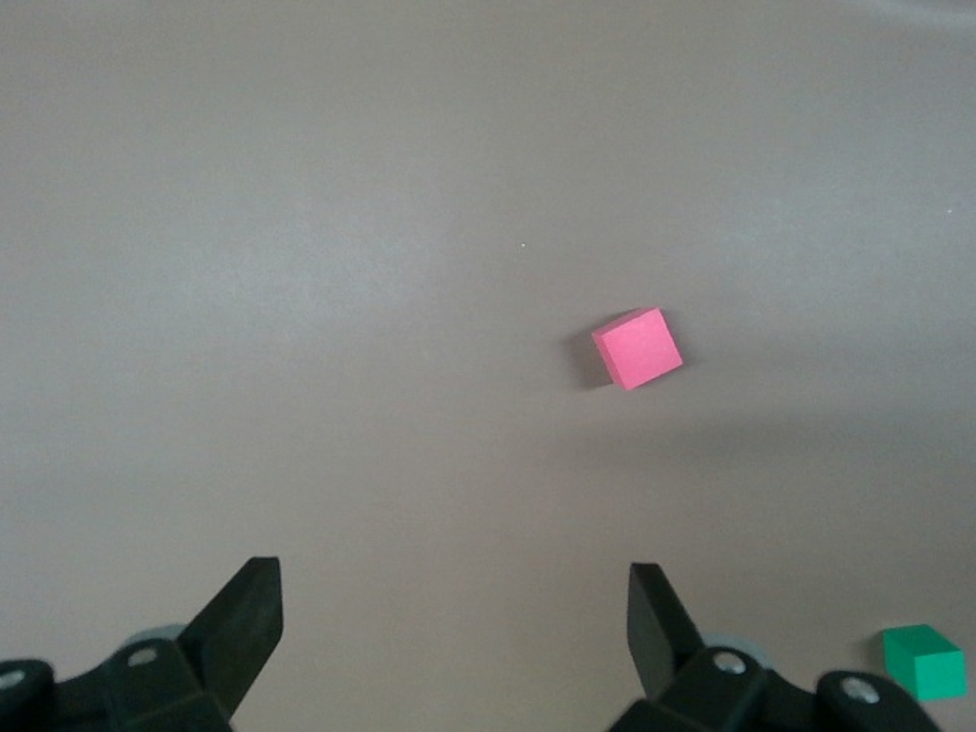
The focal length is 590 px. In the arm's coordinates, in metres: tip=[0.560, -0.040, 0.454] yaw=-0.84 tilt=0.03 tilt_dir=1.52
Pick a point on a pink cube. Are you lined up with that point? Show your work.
Pink cube: pixel (635, 343)
Where the gripper would land: (492, 402)
Error right in the picture ≈ 0.136 m
Error up in the picture ≈ 0.059 m
Picture right, in the arm's axes = (cos(yaw), sin(yaw)) = (cos(-0.84), sin(-0.84)) = (0.667, -0.745)
Picture up, in the arm's axes = (-sin(yaw), cos(yaw)) = (0.745, 0.667)
Move = error right × picture right + error up × picture up = 0.136 × (0.667, -0.745) + 0.059 × (0.745, 0.667) = (0.135, -0.062) m
New position = tip + move = (0.560, -0.040) + (0.135, -0.062) = (0.695, -0.102) m
Distance to move = √(0.135² + (-0.062)²) = 0.149 m
Lined up (within 0.02 m)? 0.149 ≥ 0.02, so no
